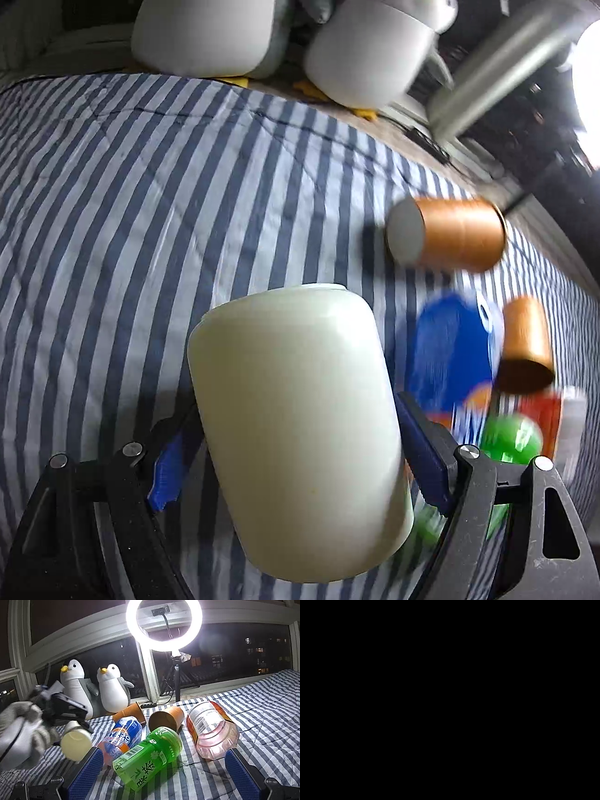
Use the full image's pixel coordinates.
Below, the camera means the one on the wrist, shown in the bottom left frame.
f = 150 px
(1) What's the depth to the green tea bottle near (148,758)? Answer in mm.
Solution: 227 mm
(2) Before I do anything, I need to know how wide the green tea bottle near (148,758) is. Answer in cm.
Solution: 5.9 cm
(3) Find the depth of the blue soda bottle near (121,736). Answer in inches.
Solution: 11.8 in
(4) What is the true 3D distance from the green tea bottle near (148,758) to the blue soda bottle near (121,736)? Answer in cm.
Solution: 9.8 cm
